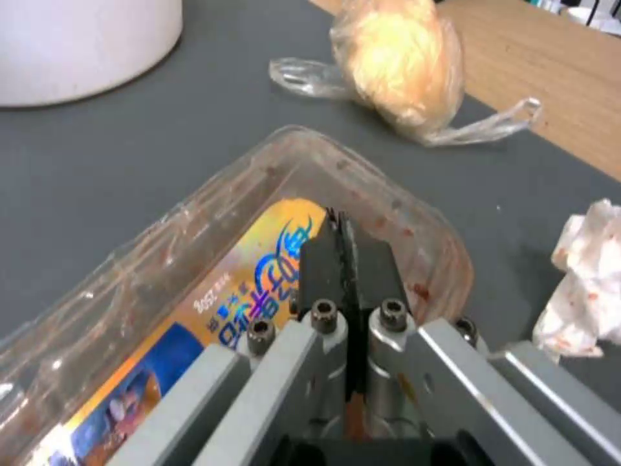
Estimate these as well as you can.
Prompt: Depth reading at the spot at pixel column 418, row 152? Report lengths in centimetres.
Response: Depth: 22.4 centimeters.

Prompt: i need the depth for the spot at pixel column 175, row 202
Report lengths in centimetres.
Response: Around 18.9 centimeters.

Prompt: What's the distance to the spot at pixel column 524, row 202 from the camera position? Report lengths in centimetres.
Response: It's about 20.2 centimeters away.

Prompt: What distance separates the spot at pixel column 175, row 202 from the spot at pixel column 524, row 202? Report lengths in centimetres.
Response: About 21.9 centimeters.

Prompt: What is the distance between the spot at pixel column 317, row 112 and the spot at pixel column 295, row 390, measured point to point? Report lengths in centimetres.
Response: Roughly 20.1 centimeters.

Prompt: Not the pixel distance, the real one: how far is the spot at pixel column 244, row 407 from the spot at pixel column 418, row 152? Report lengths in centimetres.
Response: Best guess: 19.8 centimeters.

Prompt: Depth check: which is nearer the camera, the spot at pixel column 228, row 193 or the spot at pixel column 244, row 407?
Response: The spot at pixel column 244, row 407 is closest.

